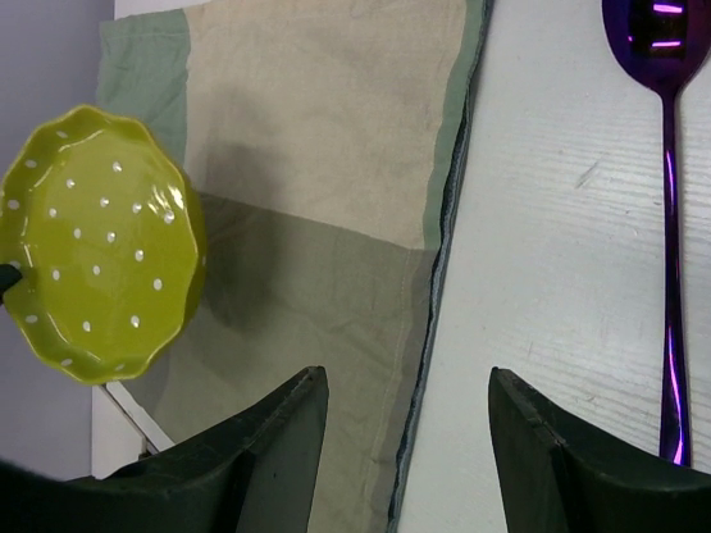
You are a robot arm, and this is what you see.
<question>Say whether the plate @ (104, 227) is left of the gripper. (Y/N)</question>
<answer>Y</answer>
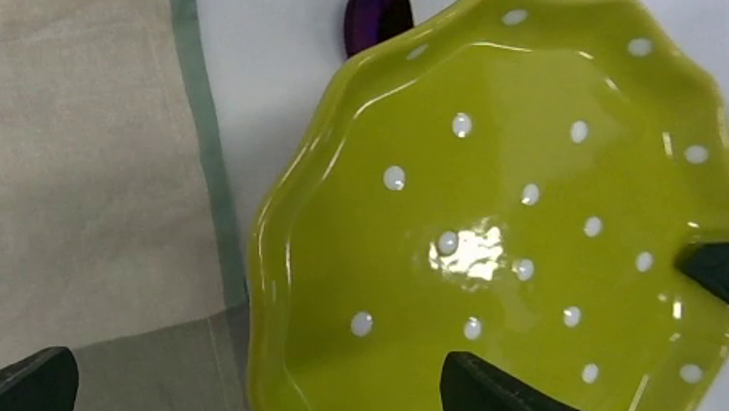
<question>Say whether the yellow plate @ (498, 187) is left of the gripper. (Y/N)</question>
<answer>N</answer>
